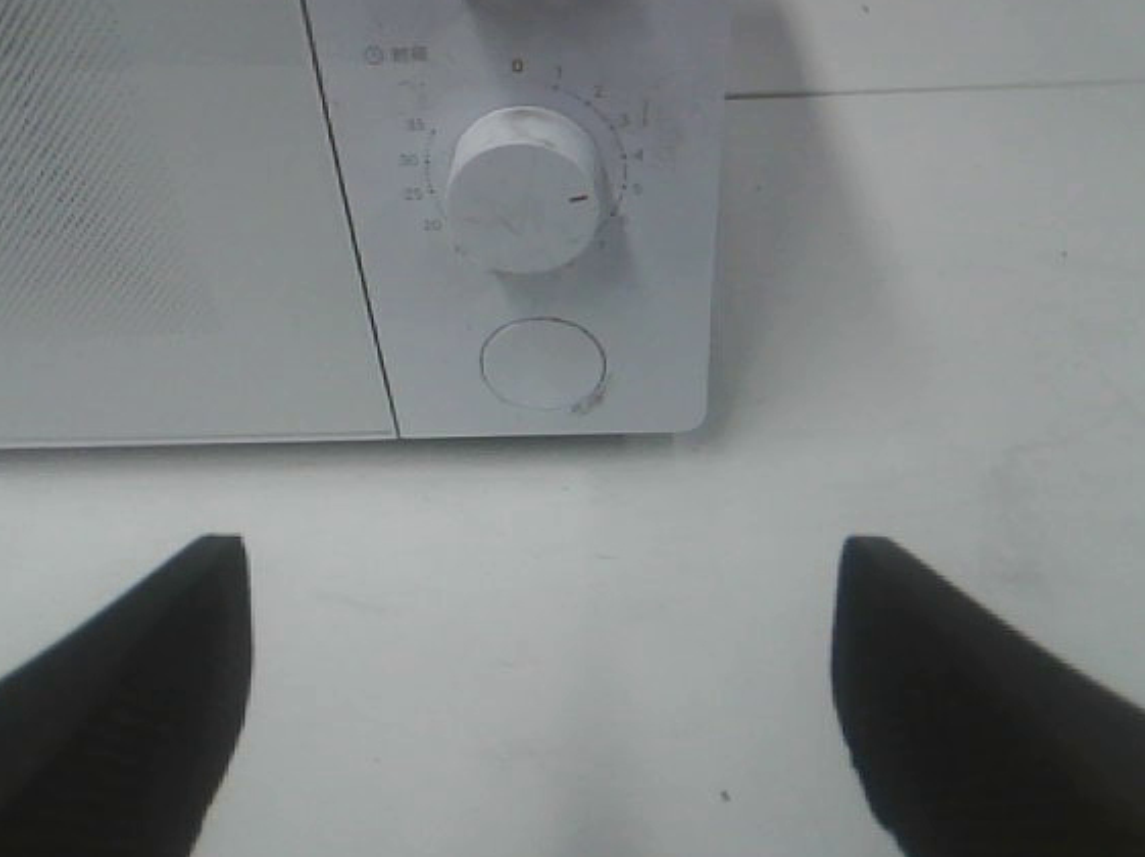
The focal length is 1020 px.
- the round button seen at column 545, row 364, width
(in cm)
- 3.5 centimetres
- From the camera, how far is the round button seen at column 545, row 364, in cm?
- 28.8 centimetres
